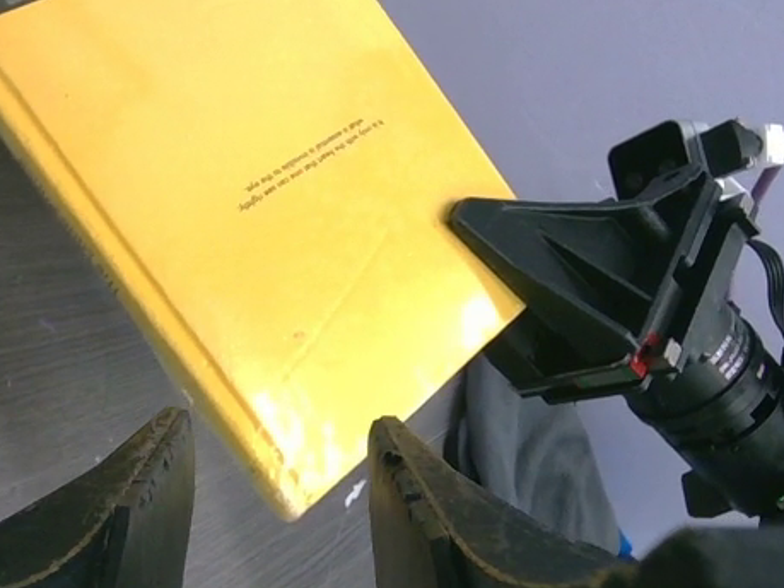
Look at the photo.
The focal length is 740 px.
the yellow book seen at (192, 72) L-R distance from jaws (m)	left: 0.03
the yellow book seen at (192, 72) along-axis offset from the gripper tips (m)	0.13
